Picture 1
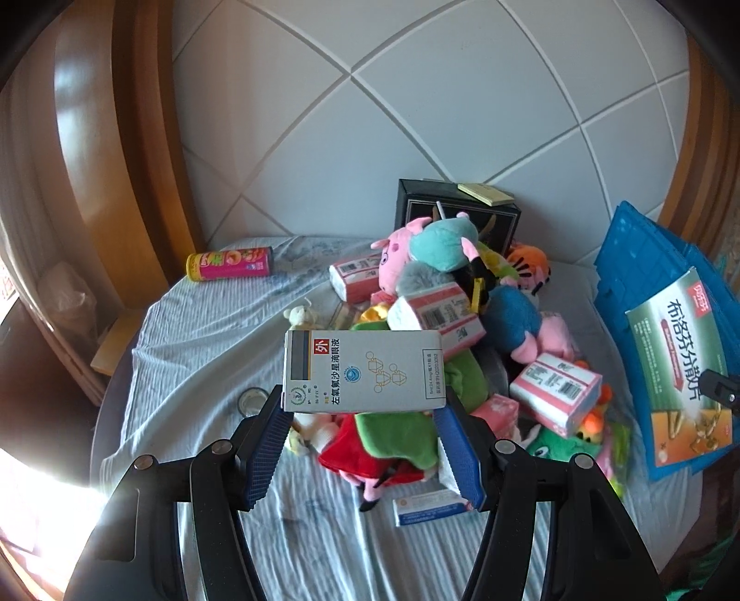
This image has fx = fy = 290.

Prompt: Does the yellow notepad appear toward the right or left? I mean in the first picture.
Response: right

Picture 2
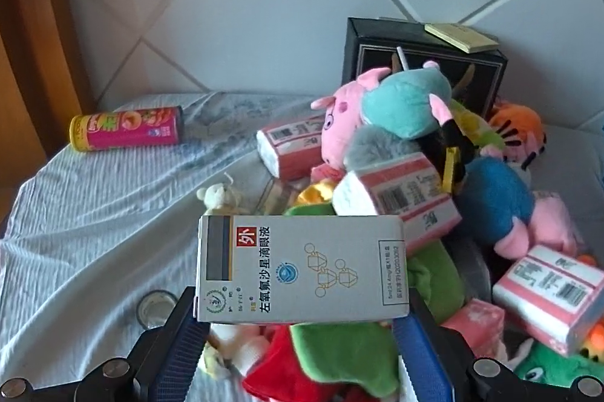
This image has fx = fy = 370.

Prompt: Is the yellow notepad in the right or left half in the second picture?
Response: right

